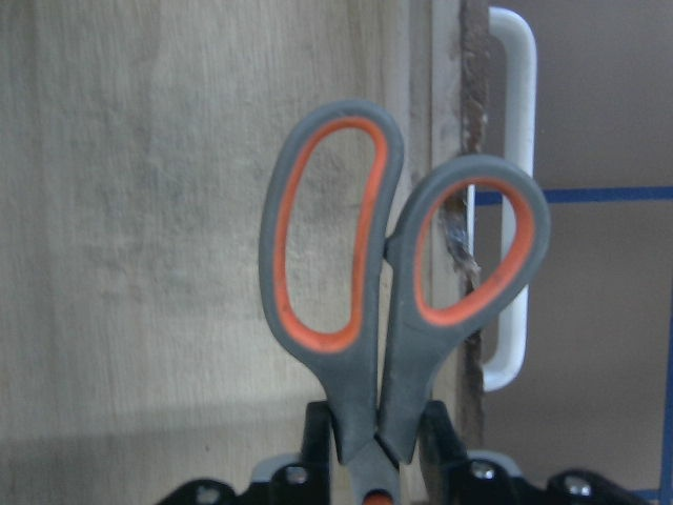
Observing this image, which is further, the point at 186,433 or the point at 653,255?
the point at 653,255

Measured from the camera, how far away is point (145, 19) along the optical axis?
0.216 metres

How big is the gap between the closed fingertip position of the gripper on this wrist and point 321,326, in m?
0.091

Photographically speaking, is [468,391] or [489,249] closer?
[468,391]

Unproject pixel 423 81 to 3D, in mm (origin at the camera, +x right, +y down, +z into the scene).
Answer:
(38, -76, 216)

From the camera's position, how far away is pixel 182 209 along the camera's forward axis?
22.8 centimetres

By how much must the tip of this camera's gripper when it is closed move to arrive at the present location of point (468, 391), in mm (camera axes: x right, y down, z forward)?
(40, -3, 33)

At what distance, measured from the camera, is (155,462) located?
0.795 ft

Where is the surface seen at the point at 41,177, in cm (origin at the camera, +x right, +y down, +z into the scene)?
(-13.3, -3.5, 21.8)

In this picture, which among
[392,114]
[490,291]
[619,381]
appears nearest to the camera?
[490,291]

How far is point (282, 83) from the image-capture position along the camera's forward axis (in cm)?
22.8

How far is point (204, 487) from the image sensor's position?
0.105 metres

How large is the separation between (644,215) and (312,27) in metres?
0.283

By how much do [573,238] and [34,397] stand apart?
35.2 centimetres

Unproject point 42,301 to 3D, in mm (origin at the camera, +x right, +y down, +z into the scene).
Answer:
(-135, 22, 223)

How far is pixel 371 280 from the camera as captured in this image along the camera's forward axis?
0.138 meters

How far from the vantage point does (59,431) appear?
232 mm

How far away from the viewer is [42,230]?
22.0cm

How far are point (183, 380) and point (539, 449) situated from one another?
0.961 ft

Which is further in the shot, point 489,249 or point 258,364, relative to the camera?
point 489,249

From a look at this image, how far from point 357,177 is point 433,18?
77 millimetres

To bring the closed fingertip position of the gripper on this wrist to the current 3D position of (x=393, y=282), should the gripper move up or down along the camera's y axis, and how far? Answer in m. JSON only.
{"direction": "up", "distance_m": 0.050}

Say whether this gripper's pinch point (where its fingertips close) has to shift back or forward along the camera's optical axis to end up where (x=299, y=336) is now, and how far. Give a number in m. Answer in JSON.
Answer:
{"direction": "back", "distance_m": 0.020}

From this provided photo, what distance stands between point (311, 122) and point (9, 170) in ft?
0.521

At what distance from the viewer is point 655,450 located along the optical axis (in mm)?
390

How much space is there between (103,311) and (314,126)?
0.151 m

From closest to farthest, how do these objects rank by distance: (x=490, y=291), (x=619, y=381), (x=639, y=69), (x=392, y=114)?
(x=490, y=291)
(x=392, y=114)
(x=639, y=69)
(x=619, y=381)
